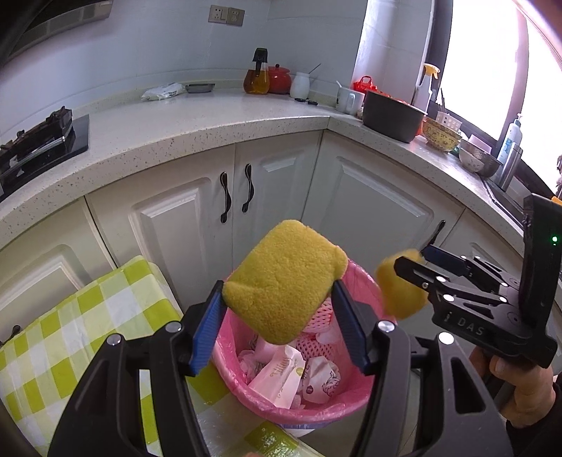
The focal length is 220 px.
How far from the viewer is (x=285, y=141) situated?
1.616ft

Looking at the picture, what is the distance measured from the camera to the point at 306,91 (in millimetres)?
694

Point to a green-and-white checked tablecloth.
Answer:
[70,337]

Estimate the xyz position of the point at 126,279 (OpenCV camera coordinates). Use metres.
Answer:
(-0.263, 0.082, 0.297)

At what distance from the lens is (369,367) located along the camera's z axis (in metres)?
0.061

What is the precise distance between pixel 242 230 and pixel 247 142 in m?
0.246

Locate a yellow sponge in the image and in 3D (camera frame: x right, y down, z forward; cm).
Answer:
(284,284), at (0.3, 2.8, 11.3)

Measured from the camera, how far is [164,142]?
25.7 cm

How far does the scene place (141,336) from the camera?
237mm

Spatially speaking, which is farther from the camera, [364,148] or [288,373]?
[364,148]

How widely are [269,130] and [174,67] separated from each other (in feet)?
2.027

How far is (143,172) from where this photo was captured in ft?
0.925

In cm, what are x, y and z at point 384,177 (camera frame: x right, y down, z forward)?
(27.4, -14.2, 51.3)

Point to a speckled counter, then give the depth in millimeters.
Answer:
(210, 116), 358 millimeters

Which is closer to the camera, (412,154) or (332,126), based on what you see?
(412,154)

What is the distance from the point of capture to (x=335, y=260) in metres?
0.122

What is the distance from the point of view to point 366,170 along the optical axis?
21.38 inches

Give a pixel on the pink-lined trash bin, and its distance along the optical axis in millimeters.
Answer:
(345,401), 174 millimeters

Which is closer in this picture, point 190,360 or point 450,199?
point 190,360

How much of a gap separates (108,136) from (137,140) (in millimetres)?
96

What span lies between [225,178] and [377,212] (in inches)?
16.39
